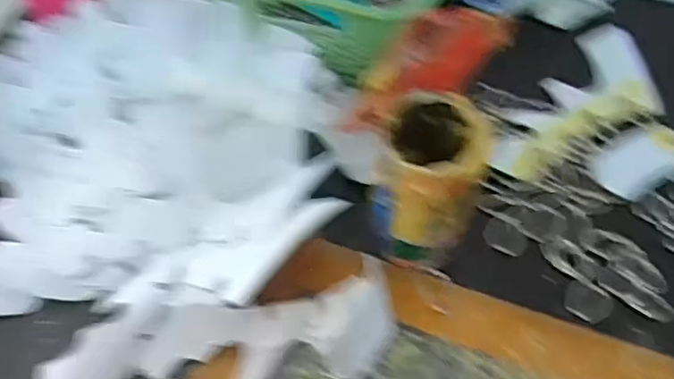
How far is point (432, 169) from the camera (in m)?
0.37
